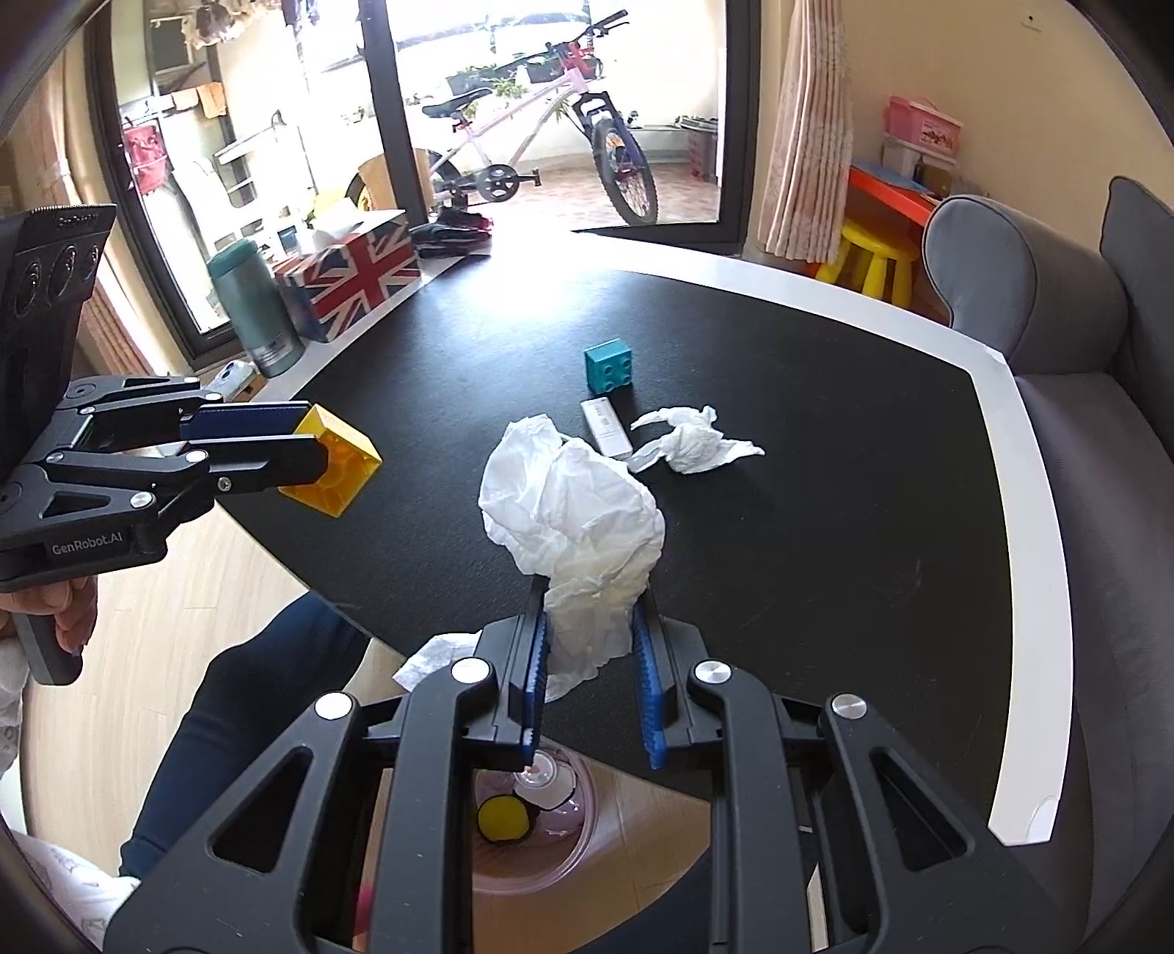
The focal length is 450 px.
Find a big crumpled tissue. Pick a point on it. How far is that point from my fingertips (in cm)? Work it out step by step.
Where the fingertips would meet: at (590, 600), depth ≈ 12.9 cm
Big crumpled tissue: at (572, 506), depth ≈ 10.3 cm
Forward = object depth − fingertip depth = 10.3 − 12.9 = -2.6 cm
Right of the fingertips ≈ -0.4 cm
Down from the fingertips ≈ -2.9 cm
Straight-line distance = √(forward² + right² + down²) = √((-2.6)² + (-0.4)² + (-2.9)²) = 3.9 cm
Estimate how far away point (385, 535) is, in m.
0.273
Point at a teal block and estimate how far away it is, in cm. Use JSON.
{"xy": [609, 364], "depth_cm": 32.2}
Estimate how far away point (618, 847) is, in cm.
46.3
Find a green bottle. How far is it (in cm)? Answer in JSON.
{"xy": [252, 308], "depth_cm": 35.4}
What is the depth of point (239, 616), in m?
0.712
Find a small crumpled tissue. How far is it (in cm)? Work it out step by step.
Pixel: (690, 439)
Edge pixels: (694, 408), (696, 473)
Apparent size = √((696 − 694)² + (473 − 408)²) = 65 px
True size ≈ 4.2 cm
Distance from the camera = focal length × true size / apparent size = 450 × 4.2 / 65 = 29.1 cm
